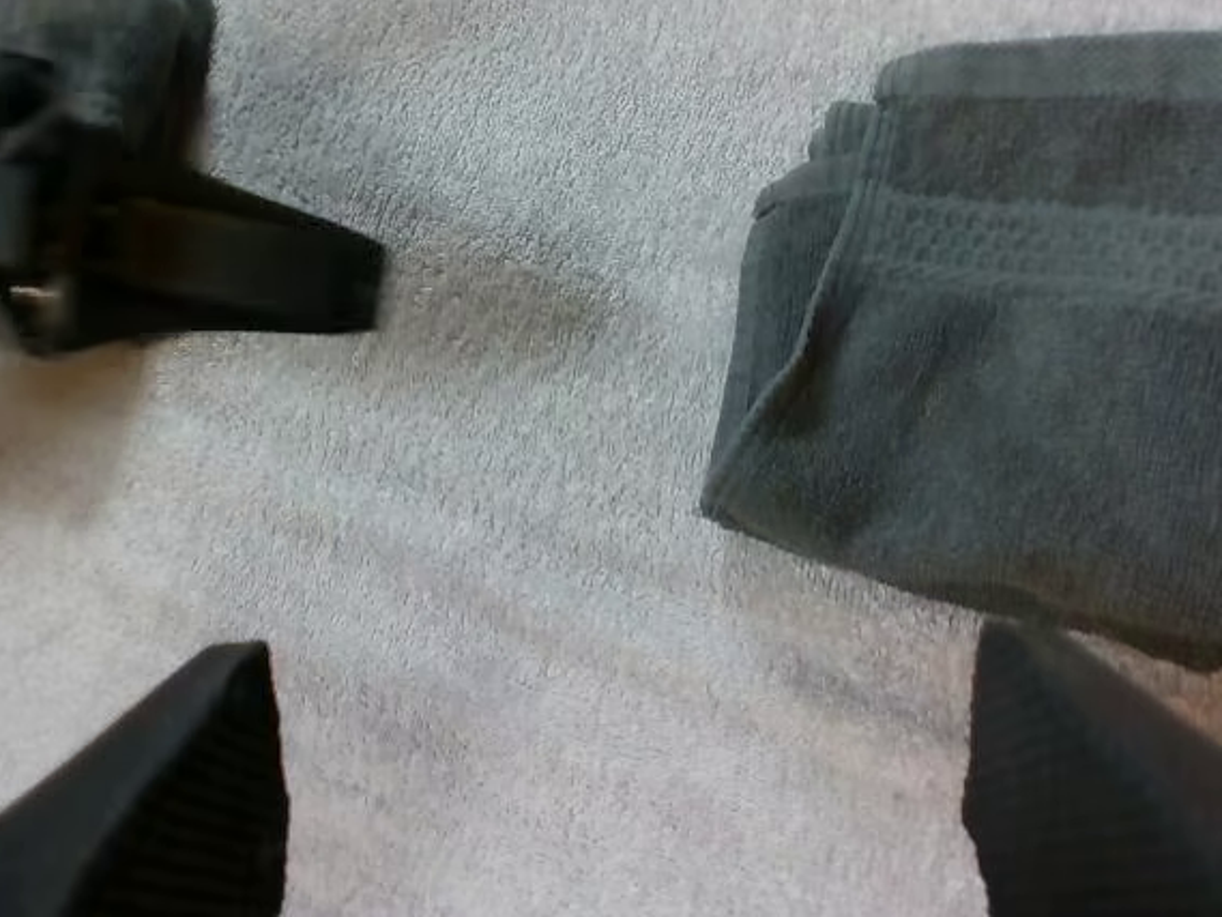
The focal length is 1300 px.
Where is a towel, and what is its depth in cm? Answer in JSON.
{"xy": [1008, 381], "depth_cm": 36.0}
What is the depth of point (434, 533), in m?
0.461
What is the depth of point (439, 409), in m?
0.472
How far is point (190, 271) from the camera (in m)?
0.314
